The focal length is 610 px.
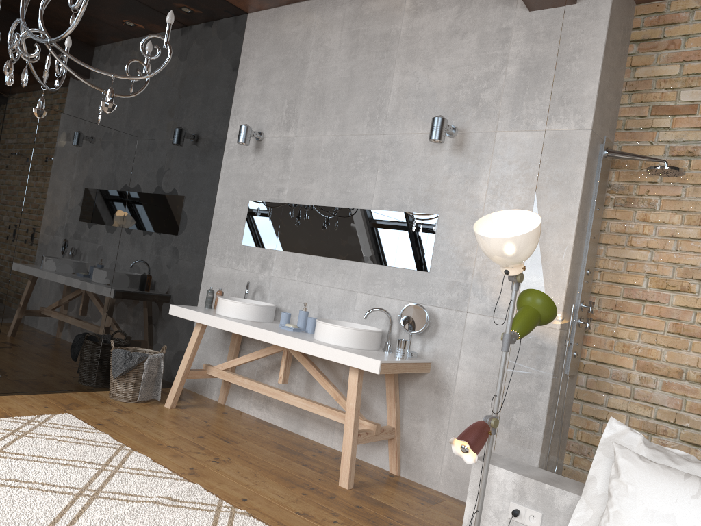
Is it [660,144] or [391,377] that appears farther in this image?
[391,377]

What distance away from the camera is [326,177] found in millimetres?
4580

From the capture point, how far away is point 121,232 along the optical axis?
471cm

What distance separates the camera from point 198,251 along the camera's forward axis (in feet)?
17.4

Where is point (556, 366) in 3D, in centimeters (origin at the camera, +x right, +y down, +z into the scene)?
(92, 46, 272)

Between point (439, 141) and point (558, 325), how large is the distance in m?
1.56

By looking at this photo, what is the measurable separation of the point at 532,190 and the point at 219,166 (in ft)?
9.50

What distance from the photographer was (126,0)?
14.9ft

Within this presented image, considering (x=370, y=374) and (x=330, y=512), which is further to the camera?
(x=370, y=374)

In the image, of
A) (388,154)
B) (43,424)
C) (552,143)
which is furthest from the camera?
(388,154)

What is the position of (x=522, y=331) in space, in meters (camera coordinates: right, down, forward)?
(0.72, 0.29, 2.53)

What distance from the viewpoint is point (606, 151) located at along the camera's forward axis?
2.70 m

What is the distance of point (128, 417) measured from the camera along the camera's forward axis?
164 inches

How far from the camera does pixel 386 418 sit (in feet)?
13.1

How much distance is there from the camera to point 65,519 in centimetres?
252

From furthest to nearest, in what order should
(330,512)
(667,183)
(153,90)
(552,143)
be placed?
(153,90) → (330,512) → (552,143) → (667,183)

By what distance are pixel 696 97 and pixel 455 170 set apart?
1586 millimetres

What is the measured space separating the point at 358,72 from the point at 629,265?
2650 mm

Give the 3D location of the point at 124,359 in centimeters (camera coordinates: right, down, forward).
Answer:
(-166, 70, 444)

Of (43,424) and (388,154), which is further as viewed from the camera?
(388,154)

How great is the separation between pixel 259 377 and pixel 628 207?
10.2 ft

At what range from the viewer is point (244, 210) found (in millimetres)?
5111

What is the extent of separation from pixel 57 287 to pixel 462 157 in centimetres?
299
